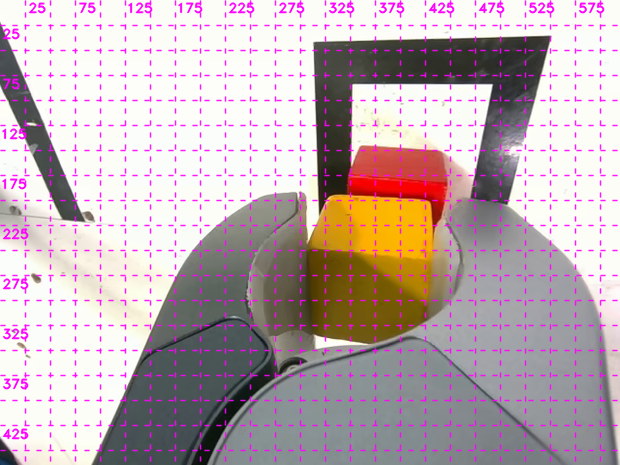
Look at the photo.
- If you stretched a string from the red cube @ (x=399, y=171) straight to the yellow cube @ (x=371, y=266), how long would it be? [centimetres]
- approx 6.1 cm
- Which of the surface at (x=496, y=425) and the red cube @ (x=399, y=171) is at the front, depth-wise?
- I'd say the surface at (x=496, y=425).
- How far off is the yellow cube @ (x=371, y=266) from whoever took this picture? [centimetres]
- The camera is 11.5 cm from the yellow cube @ (x=371, y=266).
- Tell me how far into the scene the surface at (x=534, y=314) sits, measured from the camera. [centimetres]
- I'd say 6.6 cm.
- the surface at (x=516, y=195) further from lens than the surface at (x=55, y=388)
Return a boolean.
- False
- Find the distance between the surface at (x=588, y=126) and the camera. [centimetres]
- The surface at (x=588, y=126) sits about 16.3 cm away.
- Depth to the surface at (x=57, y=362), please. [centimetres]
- It's about 37.9 cm away.
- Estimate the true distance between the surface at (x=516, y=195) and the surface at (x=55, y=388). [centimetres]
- About 47.9 cm, straight-line.
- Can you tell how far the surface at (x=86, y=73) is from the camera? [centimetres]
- About 20.5 cm from the camera.
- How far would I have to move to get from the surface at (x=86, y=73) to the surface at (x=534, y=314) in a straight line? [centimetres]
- Looks like 23.5 cm.
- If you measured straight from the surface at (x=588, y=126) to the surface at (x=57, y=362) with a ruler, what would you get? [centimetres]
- Just about 46.8 cm.
